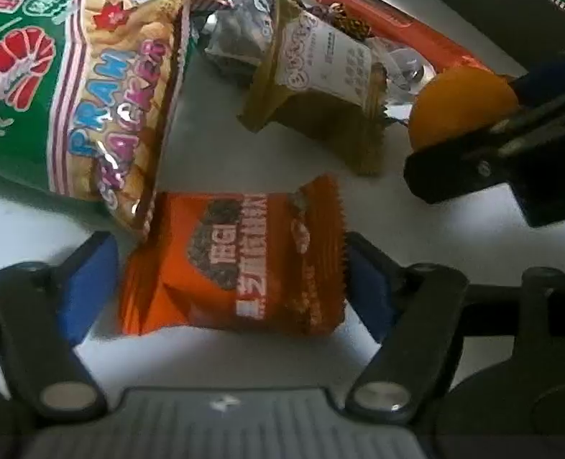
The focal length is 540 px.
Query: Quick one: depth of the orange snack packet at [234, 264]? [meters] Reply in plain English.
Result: Its depth is about 0.144 m.
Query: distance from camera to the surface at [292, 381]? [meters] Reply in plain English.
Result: Estimated at 0.146 m.
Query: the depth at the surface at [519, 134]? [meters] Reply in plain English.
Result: It's roughly 0.121 m from the lens.
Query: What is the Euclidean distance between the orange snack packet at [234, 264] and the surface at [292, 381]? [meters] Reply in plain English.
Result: About 0.037 m.
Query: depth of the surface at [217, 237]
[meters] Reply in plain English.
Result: The depth is 0.148 m.
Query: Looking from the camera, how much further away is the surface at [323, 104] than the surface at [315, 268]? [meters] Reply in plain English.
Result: 0.035 m more distance.
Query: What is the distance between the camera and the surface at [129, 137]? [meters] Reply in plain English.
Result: The surface at [129, 137] sits about 0.157 m away.
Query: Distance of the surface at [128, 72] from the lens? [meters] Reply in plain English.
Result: The depth is 0.161 m.
